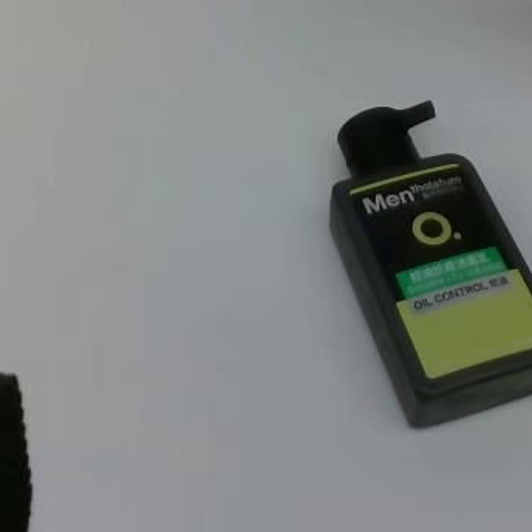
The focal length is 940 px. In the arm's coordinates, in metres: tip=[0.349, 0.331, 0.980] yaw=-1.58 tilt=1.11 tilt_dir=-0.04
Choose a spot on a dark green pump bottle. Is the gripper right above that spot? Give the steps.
Dark green pump bottle: at (446, 286)
Going straight down, the gripper lands: below the image
Gap right in the image ≈ 0.069 m
Gap up in the image ≈ 0.149 m
Image right, in the arm's axes = (cos(yaw), sin(yaw)) = (cos(-1.58), sin(-1.58)) = (-0.009, -1.000)
Image up, in the arm's axes = (-sin(yaw), cos(yaw)) = (1.000, -0.009)
Move = gap right × image right + gap up × image up = 0.069 × (-0.009, -1.000) + 0.149 × (1.000, -0.009) = (0.148, -0.070) m
Target = tip + move = (0.349, 0.331) + (0.148, -0.070) = (0.497, 0.261) m
Length of the move = √(0.148² + (-0.070)²) = 0.164 m
Lined up (within 0.02 m)? 0.164 ≥ 0.02, so no
